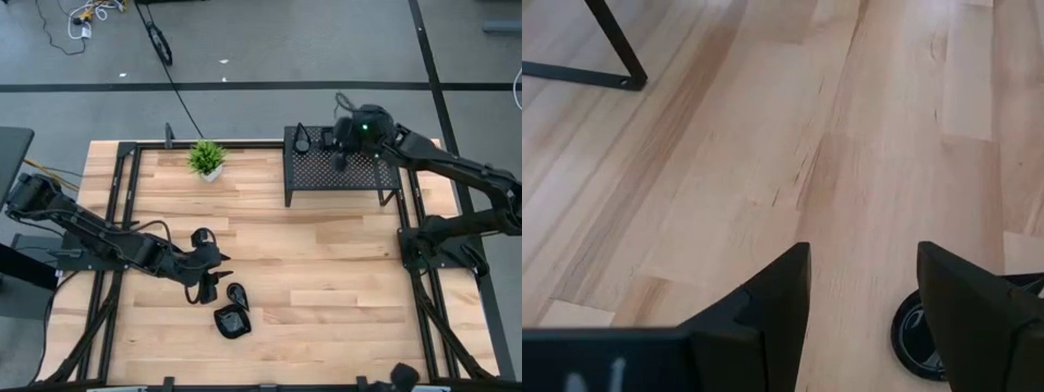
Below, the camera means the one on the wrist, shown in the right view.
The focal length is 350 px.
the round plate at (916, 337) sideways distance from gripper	3.6 cm right
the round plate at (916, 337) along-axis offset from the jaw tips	6.4 cm
